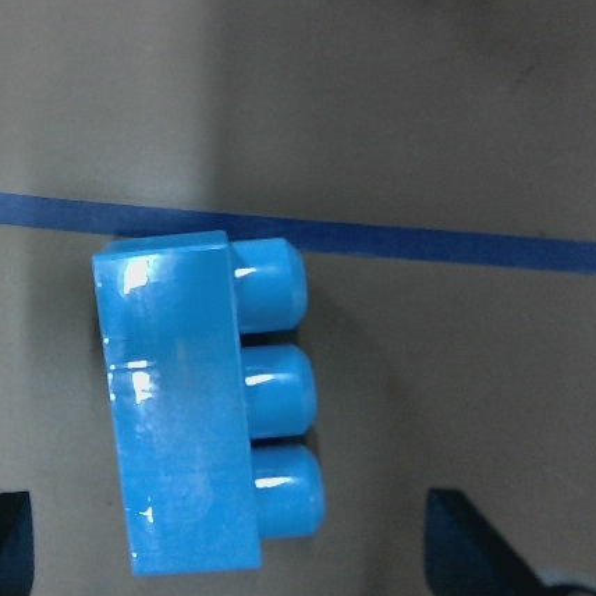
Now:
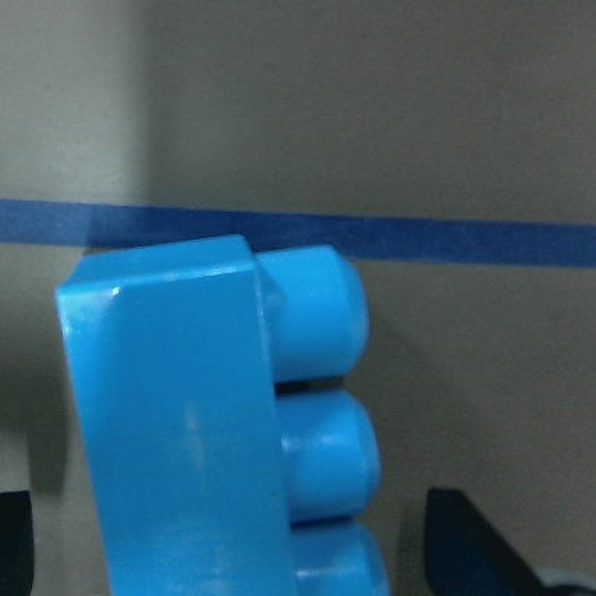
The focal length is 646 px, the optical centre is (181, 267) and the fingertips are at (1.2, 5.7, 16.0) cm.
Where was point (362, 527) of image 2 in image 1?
[306, 449]
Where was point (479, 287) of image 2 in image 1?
[398, 275]
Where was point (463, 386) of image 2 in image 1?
[386, 350]
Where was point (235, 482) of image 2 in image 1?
[212, 401]
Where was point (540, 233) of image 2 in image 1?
[441, 237]
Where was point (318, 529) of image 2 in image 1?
[273, 448]
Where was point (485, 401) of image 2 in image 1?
[403, 362]
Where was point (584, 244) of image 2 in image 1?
[475, 247]
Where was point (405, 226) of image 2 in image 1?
[343, 228]
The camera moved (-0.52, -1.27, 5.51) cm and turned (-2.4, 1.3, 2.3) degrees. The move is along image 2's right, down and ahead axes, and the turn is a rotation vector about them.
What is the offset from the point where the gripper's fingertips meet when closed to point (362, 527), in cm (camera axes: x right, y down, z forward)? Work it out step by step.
Same point in image 1: (306, 449)
Lens distortion: small
Corrected for the turn = (306, 449) rotated by (2.4, -1.3, -2.3) degrees = (296, 415)
Shift in y = 415 - 527 = -112 px
Pixels from centre = 415 - 267 = 148 px
Depth = (focal length * move down - pixels from centre * move ahead) / shift = (646 * (-1.27) - 148 * 5.51) / (-112) = (-820.42 - 815.48) / (-112) = -1635.9 / (-112) = 14.6 cm
Right of the camera = (x - centre x) * depth / focal length = (362 - 181) * 14.6 / 646 = 4.1 cm
Down from the camera = (y - centre y) * depth / focal length = (527 - 267) * 14.6 / 646 = 5.9 cm
From the fingertips = (right, down, depth) - fingertips = (4.1, 5.9, 14.6) - (1.2, 5.7, 16.0) = (2.9, 0.2, -1.4) cm
Between the fingers? maybe
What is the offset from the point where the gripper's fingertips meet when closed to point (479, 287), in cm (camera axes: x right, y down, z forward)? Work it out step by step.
Same point in image 1: (398, 275)
Lens distortion: small
Corrected for the turn = (398, 275) rotated by (2.4, -1.3, -2.3) degrees = (382, 240)
Shift in x = 382 - 479 = -97 px
Pixels from centre = 382 - 181 = 201 px
Depth = (focal length * move right - pixels from centre * move ahead) / shift = (646 * (-0.52) - 201 * 5.51) / (-97) = (-335.92 - 1107.51) / (-97) = -1443.43 / (-97) = 14.9 cm
Right of the camera = (x - centre x) * depth / focal length = (479 - 181) * 14.9 / 646 = 6.9 cm
Down from the camera = (y - centre y) * depth / focal length = (287 - 267) * 14.9 / 646 = 0.5 cm
From the fingertips = (right, down, depth) - fingertips = (6.9, 0.5, 14.9) - (1.2, 5.7, 16.0) = (5.7, -5.2, -1.1) cm
Between the fingers? no
